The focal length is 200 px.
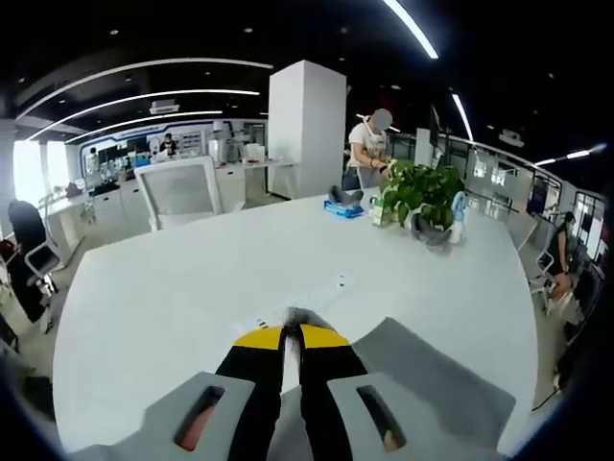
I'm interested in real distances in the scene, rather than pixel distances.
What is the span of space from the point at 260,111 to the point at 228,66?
9.304 ft

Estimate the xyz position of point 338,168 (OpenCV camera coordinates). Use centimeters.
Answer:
(75.5, -125.3, 372.5)

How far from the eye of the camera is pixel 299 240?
2.108 ft

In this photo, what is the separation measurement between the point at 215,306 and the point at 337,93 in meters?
4.02

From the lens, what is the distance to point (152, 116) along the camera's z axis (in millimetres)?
4246

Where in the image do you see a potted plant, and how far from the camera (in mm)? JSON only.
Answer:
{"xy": [422, 193], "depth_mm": 636}

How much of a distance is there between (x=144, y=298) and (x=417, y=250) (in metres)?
0.80

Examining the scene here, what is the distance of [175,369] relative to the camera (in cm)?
21.9

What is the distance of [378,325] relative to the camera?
0.33m

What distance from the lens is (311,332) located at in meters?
0.10

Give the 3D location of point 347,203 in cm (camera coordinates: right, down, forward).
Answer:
(21.0, -13.2, 85.2)

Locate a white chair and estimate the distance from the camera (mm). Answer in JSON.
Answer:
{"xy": [180, 188], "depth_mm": 855}

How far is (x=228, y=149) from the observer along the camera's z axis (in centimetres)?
310.4

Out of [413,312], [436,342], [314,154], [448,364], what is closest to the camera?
[448,364]

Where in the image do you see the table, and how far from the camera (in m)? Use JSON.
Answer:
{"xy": [191, 279], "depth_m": 0.430}

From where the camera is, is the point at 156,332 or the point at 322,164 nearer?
the point at 156,332

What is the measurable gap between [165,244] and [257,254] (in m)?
0.33

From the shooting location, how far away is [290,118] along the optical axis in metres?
3.18

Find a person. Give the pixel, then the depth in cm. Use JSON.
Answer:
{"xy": [368, 144], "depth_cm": 145.8}

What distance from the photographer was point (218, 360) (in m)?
0.25

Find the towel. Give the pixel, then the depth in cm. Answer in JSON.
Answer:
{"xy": [431, 384], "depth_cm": 19.6}

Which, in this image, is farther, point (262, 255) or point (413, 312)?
point (262, 255)
